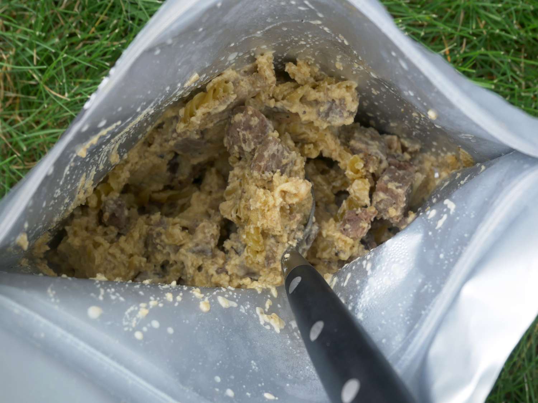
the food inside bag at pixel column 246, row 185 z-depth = 23.9cm.
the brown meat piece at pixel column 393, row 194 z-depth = 23.6cm.
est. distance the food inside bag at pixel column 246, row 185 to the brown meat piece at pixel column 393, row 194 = 4.6cm.
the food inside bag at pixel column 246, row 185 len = 14.2cm.
